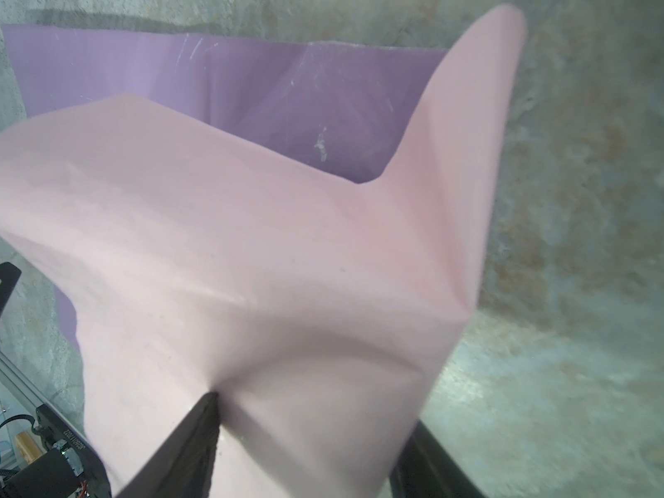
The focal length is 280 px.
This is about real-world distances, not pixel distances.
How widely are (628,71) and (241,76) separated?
0.14 m

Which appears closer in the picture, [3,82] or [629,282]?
[629,282]

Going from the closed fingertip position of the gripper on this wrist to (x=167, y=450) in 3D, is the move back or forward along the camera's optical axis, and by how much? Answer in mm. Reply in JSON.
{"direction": "back", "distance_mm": 28}

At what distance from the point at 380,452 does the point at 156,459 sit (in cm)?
5.4

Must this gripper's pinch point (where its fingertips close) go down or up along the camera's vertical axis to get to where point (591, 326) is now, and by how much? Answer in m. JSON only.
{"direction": "up", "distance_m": 0.024}

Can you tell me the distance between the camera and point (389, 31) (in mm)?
111

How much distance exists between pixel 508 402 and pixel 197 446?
0.12 meters

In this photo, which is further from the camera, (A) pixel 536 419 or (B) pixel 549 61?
(A) pixel 536 419

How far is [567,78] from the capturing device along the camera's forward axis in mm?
98

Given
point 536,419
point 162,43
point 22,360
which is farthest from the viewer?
point 22,360

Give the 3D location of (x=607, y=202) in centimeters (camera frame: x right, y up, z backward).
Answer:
(8.8, 1.4, -10.1)

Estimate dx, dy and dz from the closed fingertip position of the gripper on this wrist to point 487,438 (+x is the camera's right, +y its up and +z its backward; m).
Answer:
(0.081, -0.029, -0.040)

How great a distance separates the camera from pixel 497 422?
131 mm

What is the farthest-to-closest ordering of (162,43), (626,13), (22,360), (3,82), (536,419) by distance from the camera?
(22,360), (3,82), (162,43), (536,419), (626,13)

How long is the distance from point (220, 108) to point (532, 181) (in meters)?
0.14

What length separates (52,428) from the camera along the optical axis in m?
0.36

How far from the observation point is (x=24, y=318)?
337 millimetres

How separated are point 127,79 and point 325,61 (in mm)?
139

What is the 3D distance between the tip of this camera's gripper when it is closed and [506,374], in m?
0.09

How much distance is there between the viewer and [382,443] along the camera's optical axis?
0.07 m

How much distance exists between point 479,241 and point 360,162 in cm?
5.6

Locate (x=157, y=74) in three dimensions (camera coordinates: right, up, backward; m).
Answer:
(-0.105, 0.098, -0.156)

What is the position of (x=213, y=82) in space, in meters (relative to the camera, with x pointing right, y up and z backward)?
(-0.064, 0.084, -0.143)

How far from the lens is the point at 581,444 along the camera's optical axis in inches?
4.75

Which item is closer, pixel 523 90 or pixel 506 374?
pixel 523 90

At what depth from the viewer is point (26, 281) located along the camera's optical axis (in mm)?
307

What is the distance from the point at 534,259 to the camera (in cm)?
11.2
